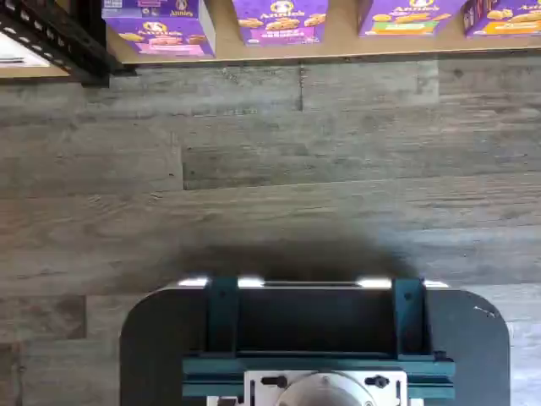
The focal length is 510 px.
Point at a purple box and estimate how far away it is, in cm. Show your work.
Pixel: (267, 21)
Endpoints: (238, 22), (324, 22)
Span in the image = 324 - 238 = 86 px
Real span: about 13.7 cm
Depth = focal length * real span / span in the image = 510 * 13.7 / 86 = 81.2 cm
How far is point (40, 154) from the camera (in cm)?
100.5
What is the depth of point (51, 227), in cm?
100.4
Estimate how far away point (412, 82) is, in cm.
98.9
